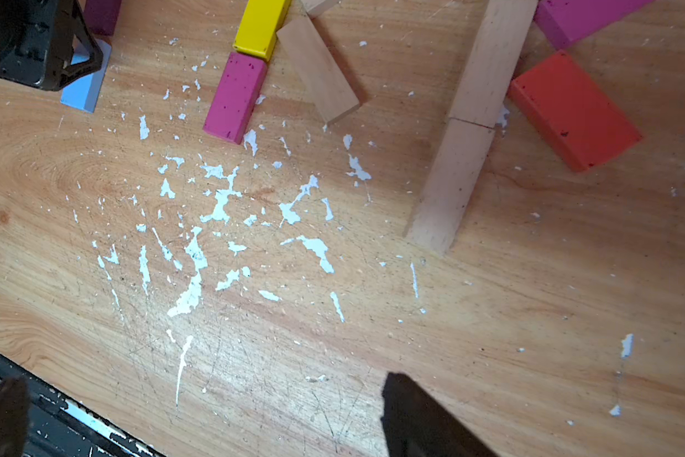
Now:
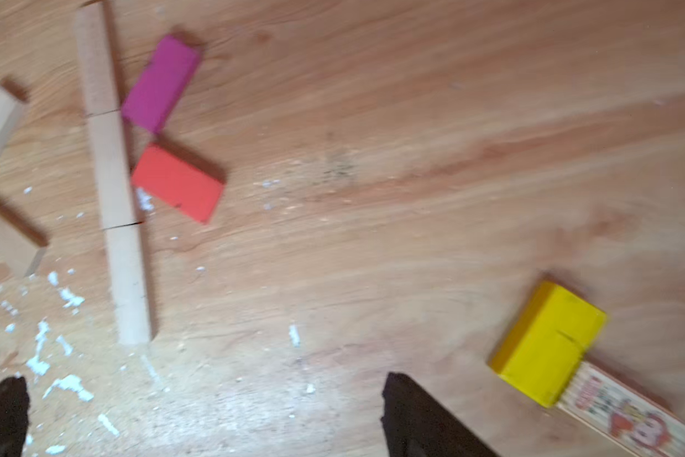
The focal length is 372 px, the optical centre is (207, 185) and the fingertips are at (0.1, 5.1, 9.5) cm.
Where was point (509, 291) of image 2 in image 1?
out of view
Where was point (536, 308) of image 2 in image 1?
out of view
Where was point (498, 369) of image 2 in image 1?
out of view
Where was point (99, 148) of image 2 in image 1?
[490, 31]
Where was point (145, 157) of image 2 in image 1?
[544, 66]
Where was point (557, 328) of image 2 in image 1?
out of view
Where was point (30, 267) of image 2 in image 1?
[334, 118]
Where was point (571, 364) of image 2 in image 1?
out of view
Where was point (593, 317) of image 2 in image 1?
out of view
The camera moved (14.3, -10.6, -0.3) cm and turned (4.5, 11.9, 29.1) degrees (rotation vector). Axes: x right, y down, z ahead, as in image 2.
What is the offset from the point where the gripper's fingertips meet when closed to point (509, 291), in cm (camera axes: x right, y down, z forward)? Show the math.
In image 1: out of view, so can't triangulate
Estimated depth ≈ 22.9 cm
Right of the camera ≈ 18.7 cm
Down from the camera ≈ 6.1 cm
Offset = (right, down, depth) − fingertips = (18.7, 6.1, 22.9) − (0.1, 5.1, 9.5) = (18.6, 1.0, 13.4) cm
Between the fingers? no
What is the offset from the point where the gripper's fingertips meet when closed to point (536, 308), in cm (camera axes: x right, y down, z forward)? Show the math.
In image 1: out of view, so can't triangulate
Estimated depth ≈ 21.7 cm
Right of the camera ≈ 19.2 cm
Down from the camera ≈ 6.7 cm
Offset = (right, down, depth) − fingertips = (19.2, 6.7, 21.7) − (0.1, 5.1, 9.5) = (19.1, 1.6, 12.2) cm
Between the fingers? no
